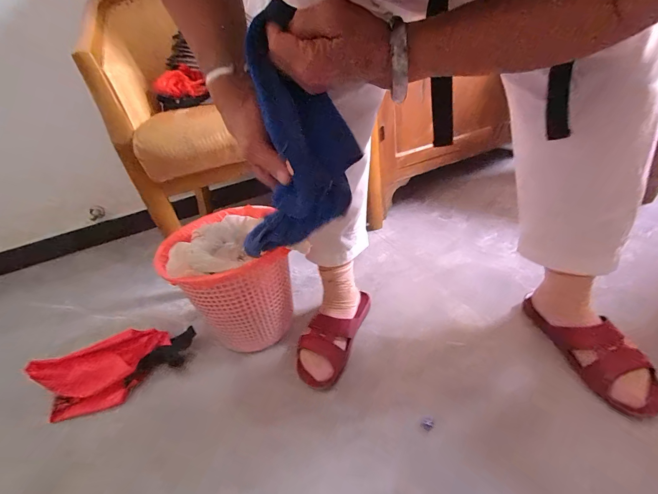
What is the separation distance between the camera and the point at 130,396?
0.589m

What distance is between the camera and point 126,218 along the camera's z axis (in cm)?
124.7

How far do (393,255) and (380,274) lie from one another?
9.7 centimetres

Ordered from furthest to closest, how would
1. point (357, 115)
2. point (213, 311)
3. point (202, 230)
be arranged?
1. point (202, 230)
2. point (213, 311)
3. point (357, 115)

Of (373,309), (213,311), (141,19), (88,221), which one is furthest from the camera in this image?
(88,221)

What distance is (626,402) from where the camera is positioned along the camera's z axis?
0.453 m

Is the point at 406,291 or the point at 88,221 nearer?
the point at 406,291

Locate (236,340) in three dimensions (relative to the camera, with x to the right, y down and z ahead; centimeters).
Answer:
(-18.8, 19.0, 62.9)

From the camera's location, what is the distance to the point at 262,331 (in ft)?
2.013

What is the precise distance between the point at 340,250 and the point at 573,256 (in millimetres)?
361

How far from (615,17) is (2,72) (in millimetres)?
1316

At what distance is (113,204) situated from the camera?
1.218 m

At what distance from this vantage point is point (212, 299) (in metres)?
0.538

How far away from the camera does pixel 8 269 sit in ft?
3.429

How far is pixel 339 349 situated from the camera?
23.45 inches

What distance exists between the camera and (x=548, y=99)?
13.93 inches

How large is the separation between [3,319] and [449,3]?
1258 millimetres

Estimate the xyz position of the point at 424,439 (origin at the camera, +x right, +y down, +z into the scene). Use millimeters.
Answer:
(141, 284, 457)

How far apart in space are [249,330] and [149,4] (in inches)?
40.23

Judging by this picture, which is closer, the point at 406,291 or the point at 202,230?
the point at 202,230

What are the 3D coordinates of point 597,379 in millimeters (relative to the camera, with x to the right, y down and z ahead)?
(420, 207, 482)

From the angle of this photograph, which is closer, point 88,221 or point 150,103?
point 150,103

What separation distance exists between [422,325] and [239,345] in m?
0.392
